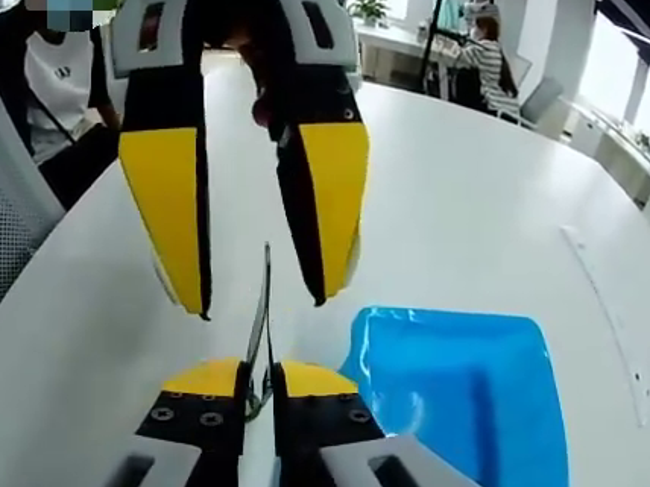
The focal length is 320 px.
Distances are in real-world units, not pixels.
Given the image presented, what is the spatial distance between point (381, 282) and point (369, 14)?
306.0cm

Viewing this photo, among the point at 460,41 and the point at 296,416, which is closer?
the point at 296,416

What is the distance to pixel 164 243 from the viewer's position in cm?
6.8

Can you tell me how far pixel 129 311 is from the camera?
0.173 metres

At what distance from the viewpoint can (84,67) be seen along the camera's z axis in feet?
1.785

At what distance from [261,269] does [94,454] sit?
6.48 inches

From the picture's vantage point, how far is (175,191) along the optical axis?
6.9 centimetres

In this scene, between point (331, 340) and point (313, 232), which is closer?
point (313, 232)

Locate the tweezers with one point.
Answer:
[263, 333]

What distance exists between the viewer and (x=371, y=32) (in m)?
1.918

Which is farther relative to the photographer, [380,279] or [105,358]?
[380,279]

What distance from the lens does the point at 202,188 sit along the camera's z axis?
7.1 cm

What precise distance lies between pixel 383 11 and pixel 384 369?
126.35 inches

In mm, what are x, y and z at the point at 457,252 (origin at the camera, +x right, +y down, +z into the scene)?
(124, 10, 281)

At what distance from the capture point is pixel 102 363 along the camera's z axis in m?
0.144

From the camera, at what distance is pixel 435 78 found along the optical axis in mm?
2040

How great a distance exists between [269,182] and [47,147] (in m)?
0.668

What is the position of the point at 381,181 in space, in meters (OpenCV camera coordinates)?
(0.064, -0.067, 0.345)
